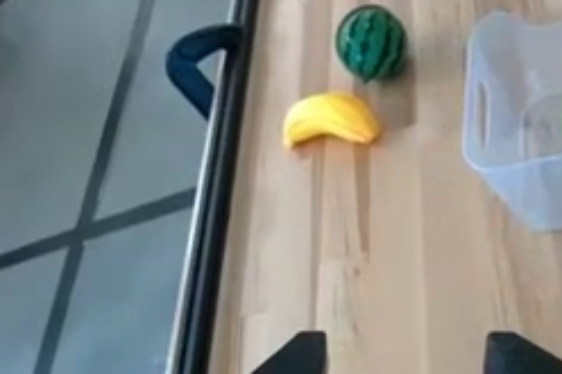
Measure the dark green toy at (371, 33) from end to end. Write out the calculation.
Physical size ≈ 6.2 cm
Opposite edges: (371, 5), (371, 80)
Size in the image = 80 - 5 = 75 px
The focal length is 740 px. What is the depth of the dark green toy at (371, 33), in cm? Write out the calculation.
Depth = focal length · physical size / size in the image = 740 · 6.2 / 75 = 61.2 cm
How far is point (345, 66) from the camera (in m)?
0.637
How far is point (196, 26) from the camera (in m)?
2.660
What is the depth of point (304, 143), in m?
0.659
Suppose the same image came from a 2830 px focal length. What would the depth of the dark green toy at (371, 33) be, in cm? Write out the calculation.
Depth = focal length · physical size / size in the image = 2830 · 6.2 / 75 = 233.9 cm
